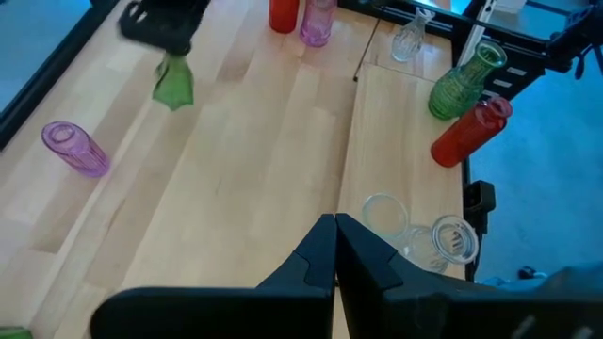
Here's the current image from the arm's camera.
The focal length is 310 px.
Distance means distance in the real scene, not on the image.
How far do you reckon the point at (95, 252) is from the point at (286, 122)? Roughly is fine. Roughly 35 centimetres.
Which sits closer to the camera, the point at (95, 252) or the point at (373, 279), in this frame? The point at (373, 279).
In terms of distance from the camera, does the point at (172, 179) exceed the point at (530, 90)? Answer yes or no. No.
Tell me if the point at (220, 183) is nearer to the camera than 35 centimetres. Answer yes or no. No.
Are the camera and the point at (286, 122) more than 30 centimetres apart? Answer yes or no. Yes.
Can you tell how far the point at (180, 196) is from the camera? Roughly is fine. Roughly 46 centimetres.
